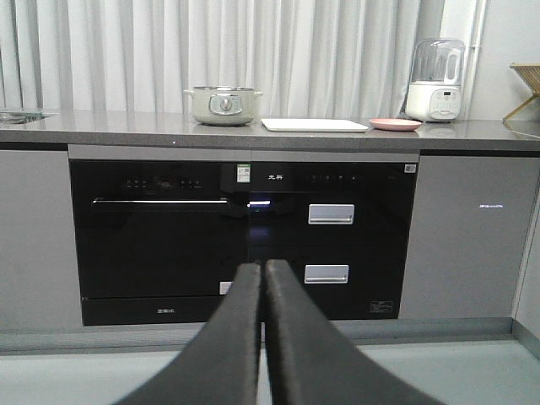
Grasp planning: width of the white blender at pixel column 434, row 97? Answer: 0.215 m
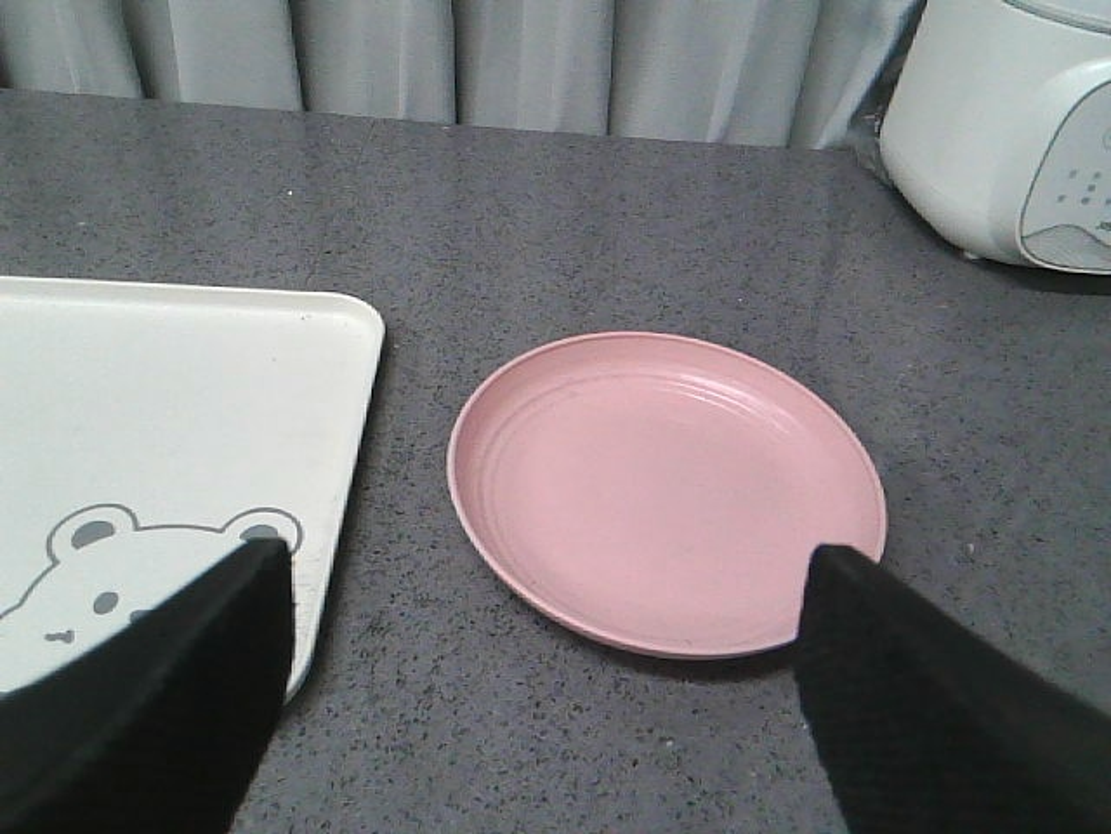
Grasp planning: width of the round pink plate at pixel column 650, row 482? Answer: 0.192 m
